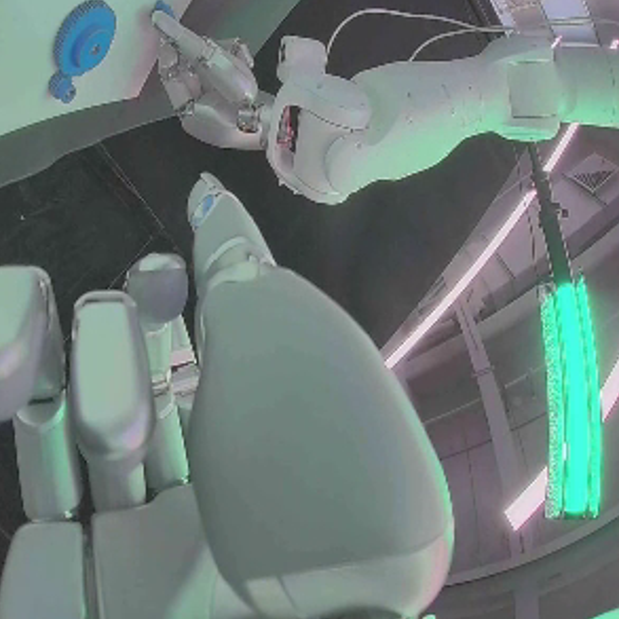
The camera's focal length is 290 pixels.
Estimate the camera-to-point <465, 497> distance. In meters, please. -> 2.206 meters
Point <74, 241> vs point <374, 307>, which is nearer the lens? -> point <74, 241>
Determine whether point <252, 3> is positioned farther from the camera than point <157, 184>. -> no
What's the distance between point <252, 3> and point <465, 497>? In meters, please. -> 2.940 meters
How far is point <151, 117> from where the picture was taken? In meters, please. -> 0.391 meters
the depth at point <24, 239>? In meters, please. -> 0.441 meters
